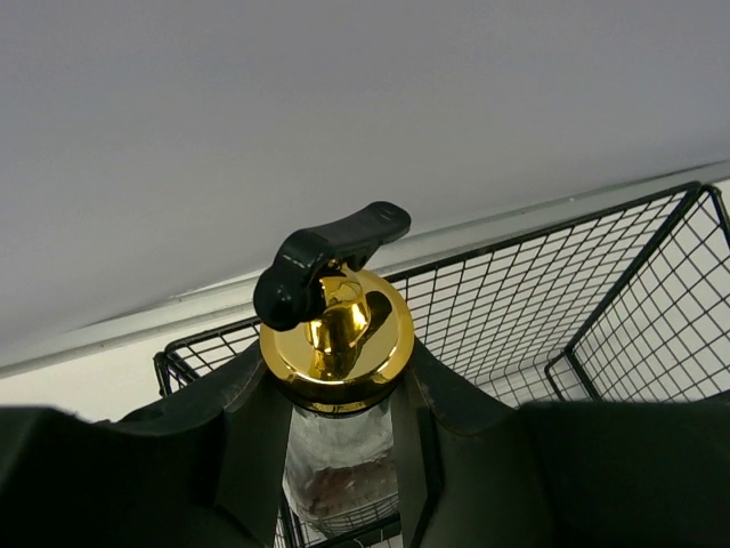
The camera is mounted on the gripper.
measured depth of the spot at pixel column 215, row 227: 15 inches
measured depth of the spot at pixel column 268, row 419: 4 inches
measured depth of the spot at pixel column 128, row 158: 12 inches
